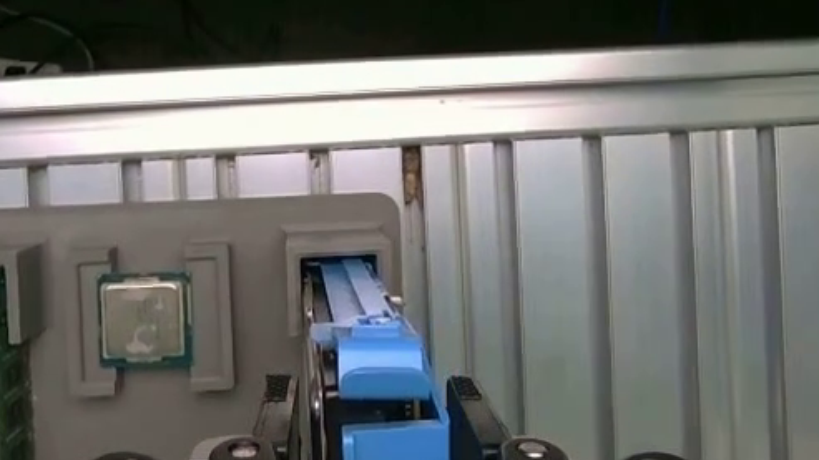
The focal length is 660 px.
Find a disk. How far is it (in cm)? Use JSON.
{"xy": [391, 459], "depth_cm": 12.2}
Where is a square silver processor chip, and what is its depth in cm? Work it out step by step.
Location: (143, 319)
Edges: (143, 275), (146, 366)
Apparent span = sqrt((146 - 143)**2 + (366 - 275)**2) = 91 px
Real span ~ 3.7 cm
Depth = focal length * real span / apparent span = 660 * 3.7 / 91 = 26.8 cm
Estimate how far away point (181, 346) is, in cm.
26.2
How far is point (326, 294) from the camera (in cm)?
20.3
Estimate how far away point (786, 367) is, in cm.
29.4
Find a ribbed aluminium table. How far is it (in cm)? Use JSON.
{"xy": [638, 274], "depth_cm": 29.1}
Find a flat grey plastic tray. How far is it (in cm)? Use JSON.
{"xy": [248, 225], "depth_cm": 27.5}
